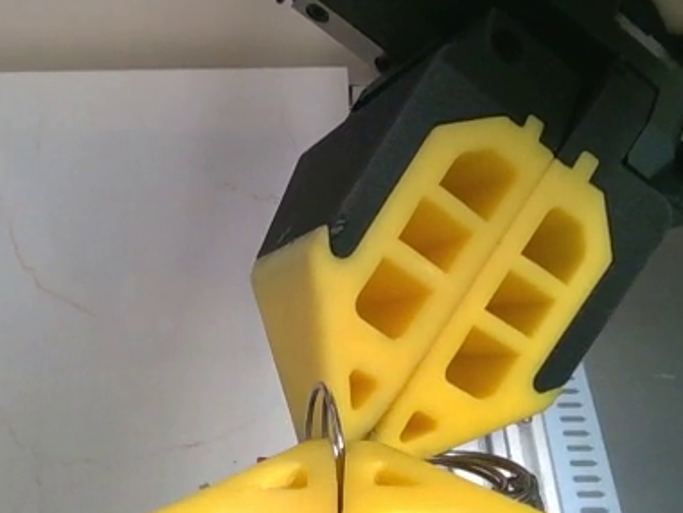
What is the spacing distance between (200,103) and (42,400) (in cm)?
34.6

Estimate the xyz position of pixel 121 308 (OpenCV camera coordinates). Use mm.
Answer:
(-182, 43, 584)

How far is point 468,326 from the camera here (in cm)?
11.5

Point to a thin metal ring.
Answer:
(328, 418)

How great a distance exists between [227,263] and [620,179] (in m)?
0.515

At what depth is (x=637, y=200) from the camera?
0.395ft

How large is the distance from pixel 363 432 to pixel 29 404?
1.606ft

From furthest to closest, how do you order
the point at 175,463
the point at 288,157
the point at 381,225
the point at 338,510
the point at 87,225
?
1. the point at 288,157
2. the point at 87,225
3. the point at 175,463
4. the point at 381,225
5. the point at 338,510

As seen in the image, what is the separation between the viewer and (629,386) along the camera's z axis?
54.5cm

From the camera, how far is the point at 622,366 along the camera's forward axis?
1.820 ft

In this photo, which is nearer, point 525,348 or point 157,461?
point 525,348

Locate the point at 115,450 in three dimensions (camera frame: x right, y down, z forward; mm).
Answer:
(-162, 139, 512)

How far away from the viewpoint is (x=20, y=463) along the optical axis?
19.91 inches

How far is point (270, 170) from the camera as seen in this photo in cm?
68.0

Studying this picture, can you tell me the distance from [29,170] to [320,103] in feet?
0.979

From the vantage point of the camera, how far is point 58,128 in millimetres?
714

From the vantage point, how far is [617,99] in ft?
0.385

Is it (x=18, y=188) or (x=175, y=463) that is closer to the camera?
(x=175, y=463)
